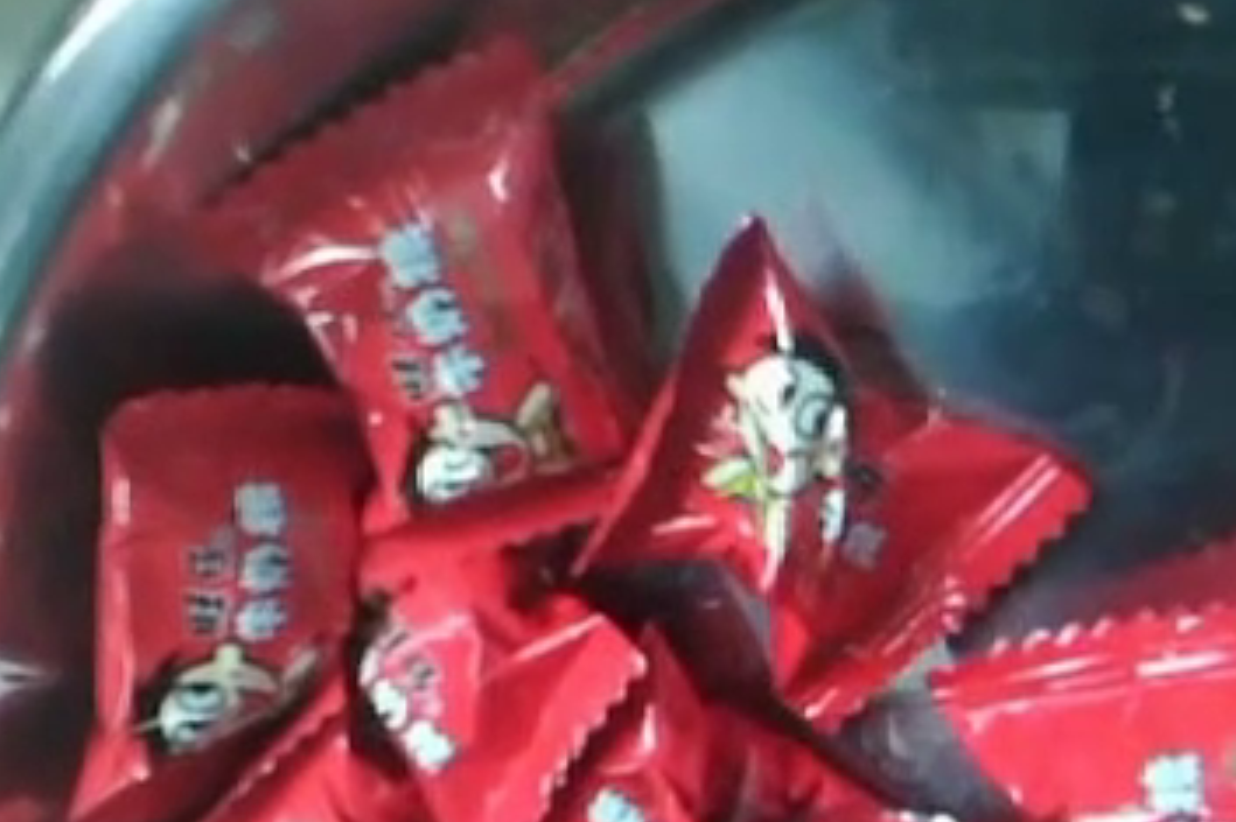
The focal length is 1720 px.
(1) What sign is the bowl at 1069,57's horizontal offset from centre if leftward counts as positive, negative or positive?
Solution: negative
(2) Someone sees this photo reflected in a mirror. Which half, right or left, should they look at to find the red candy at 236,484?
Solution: right
